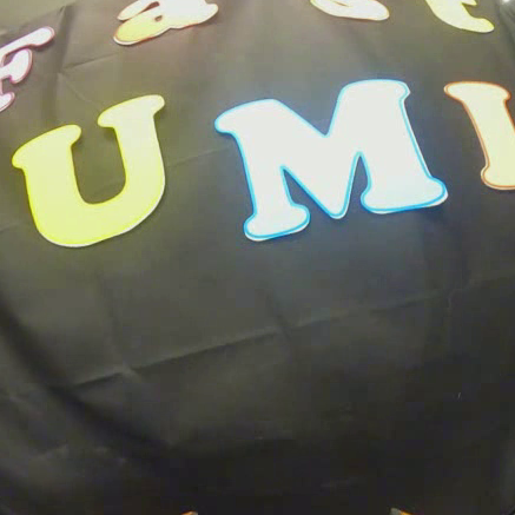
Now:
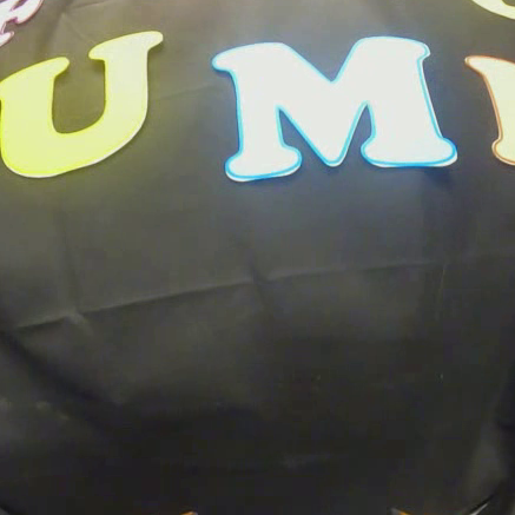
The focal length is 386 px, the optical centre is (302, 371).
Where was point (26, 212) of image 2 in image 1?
[69, 279]
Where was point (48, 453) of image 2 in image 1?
[110, 491]
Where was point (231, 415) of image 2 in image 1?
[275, 447]
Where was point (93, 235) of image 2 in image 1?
[134, 297]
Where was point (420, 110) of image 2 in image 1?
[408, 152]
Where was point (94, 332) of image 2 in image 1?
[145, 383]
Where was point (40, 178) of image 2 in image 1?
[78, 247]
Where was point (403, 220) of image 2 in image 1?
[406, 260]
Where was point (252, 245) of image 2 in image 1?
[277, 297]
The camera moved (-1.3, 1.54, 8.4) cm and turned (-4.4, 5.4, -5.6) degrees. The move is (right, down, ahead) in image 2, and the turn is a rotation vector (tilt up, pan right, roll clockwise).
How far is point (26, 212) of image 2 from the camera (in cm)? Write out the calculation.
Match in image 1: (69, 279)
Lens distortion: too large to triangulate
Estimated depth ~ 47.4 cm
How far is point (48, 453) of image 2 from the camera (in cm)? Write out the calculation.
Match in image 1: (110, 491)
Lens distortion: too large to triangulate
Estimated depth ~ 66.5 cm
